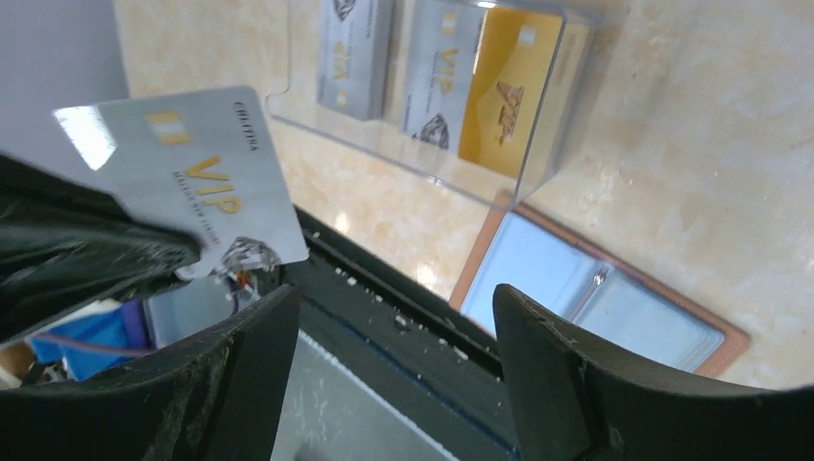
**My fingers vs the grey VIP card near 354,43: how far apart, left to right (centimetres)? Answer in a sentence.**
The arm's lateral step to align the jaws with the grey VIP card near 354,43 is 3.2cm left.

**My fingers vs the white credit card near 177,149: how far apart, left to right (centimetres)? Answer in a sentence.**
The arm's lateral step to align the jaws with the white credit card near 177,149 is 6.7cm left.

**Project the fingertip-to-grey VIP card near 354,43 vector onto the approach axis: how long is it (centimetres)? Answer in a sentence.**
Projected onto the approach axis, the distance from the fingertips to the grey VIP card near 354,43 comes to 20.6cm.

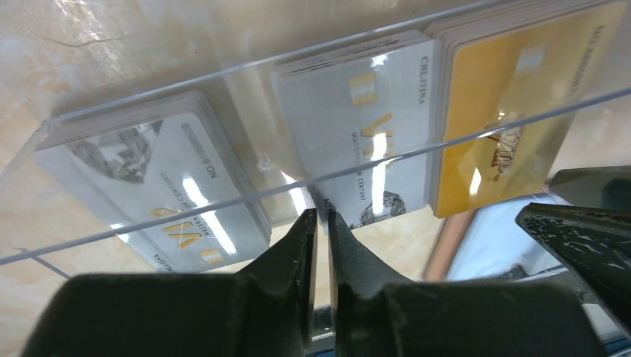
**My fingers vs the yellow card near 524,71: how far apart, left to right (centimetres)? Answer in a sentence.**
The arm's lateral step to align the jaws with the yellow card near 524,71 is 6.7cm right.

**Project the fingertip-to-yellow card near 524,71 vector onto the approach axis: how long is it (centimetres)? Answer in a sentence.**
Projected onto the approach axis, the distance from the fingertips to the yellow card near 524,71 comes to 1.3cm.

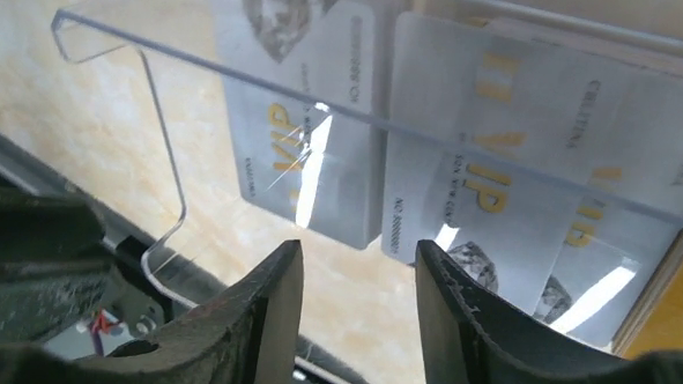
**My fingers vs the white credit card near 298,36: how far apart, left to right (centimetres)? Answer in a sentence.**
The arm's lateral step to align the jaws with the white credit card near 298,36 is 1.6cm left.

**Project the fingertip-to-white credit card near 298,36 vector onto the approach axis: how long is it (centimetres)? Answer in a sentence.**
Projected onto the approach axis, the distance from the fingertips to the white credit card near 298,36 comes to 3.5cm.

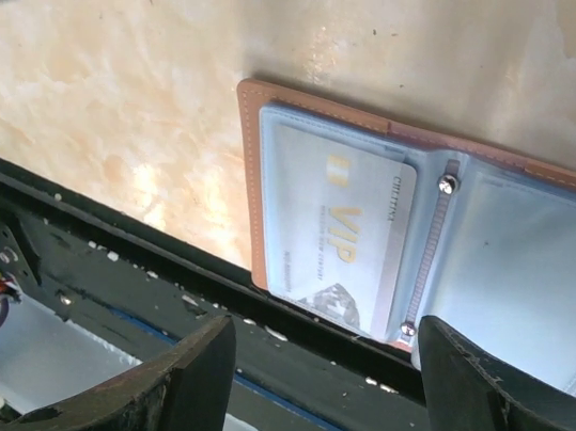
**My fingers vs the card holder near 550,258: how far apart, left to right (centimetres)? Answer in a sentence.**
The arm's lateral step to align the jaws with the card holder near 550,258 is 6.9cm right.

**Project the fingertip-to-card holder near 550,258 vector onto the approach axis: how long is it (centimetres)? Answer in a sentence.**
Projected onto the approach axis, the distance from the fingertips to the card holder near 550,258 comes to 1.0cm.

